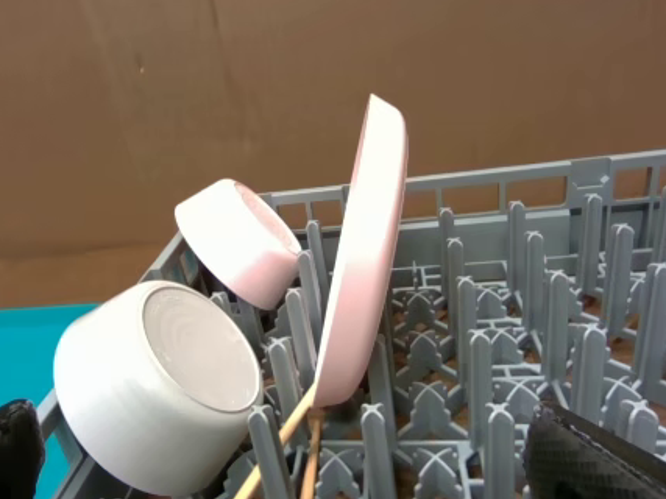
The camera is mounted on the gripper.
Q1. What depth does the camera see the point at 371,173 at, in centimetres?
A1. 22.7 cm

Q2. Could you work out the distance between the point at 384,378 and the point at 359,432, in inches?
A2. 2.3 in

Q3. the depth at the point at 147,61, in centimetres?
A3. 55.8 cm

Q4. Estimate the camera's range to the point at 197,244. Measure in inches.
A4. 14.5 in

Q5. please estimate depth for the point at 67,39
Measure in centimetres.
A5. 55.3 cm

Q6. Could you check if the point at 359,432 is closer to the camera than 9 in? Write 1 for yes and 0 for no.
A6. 0

